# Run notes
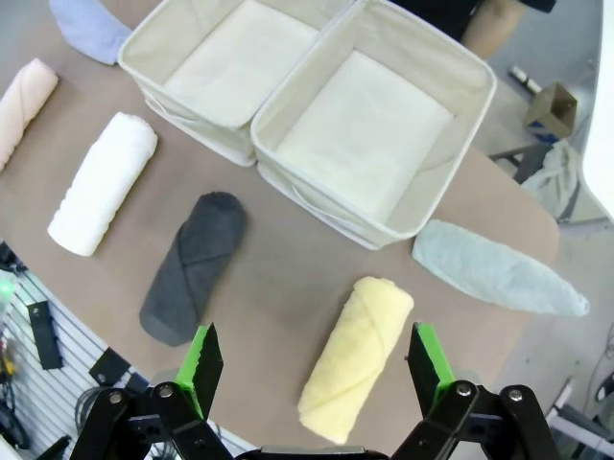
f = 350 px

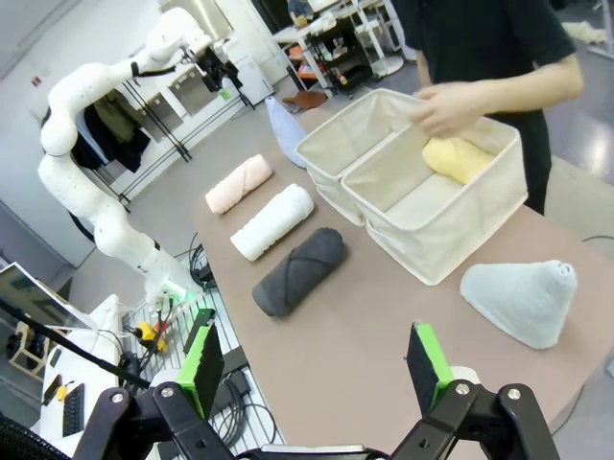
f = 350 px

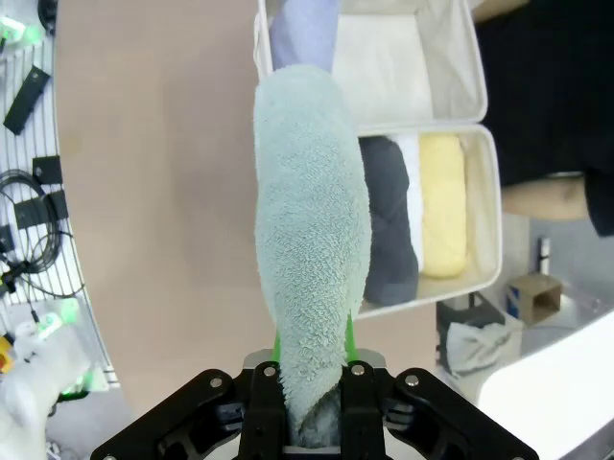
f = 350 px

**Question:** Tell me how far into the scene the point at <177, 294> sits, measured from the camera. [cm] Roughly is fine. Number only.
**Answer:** 53

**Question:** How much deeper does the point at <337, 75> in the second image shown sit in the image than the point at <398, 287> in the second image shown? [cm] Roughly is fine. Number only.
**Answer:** 248

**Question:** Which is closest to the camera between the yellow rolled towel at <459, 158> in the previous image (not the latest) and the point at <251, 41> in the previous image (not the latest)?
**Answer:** yellow rolled towel at <459, 158> in the previous image (not the latest)

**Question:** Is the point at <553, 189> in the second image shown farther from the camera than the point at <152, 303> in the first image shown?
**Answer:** yes

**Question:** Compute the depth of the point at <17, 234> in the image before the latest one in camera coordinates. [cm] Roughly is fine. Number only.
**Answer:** 354

